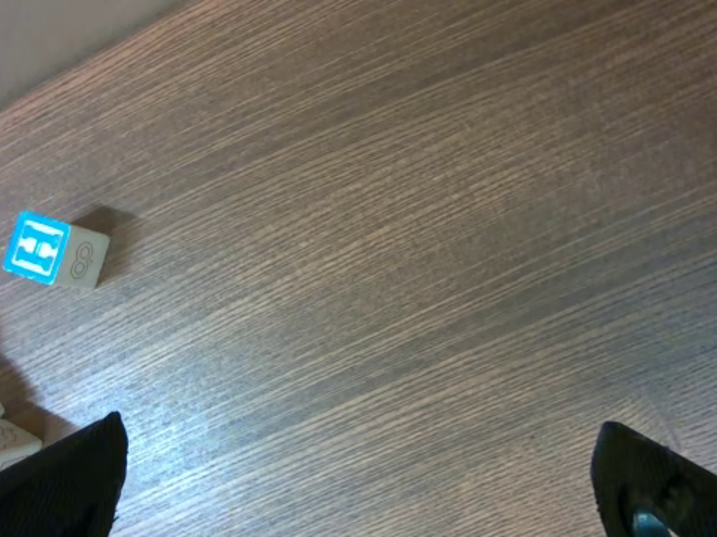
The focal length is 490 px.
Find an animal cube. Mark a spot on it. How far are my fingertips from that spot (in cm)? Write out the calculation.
Where the fingertips would meet: pixel (358, 444), depth ≈ 9.5 cm
Animal cube: pixel (57, 251), depth ≈ 22.9 cm
Forward = object depth - fingertip depth = 22.9 - 9.5 = 13.4 cm
Right of the fingertips ≈ -14.4 cm
Down from the fingertips ≈ -4.2 cm
Total distance = √(forward² + right² + down²) = √(13.4² + (-14.4)² + (-4.2)²) = 20.1 cm
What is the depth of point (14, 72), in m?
0.267
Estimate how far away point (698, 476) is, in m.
0.069
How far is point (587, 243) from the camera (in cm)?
22.3
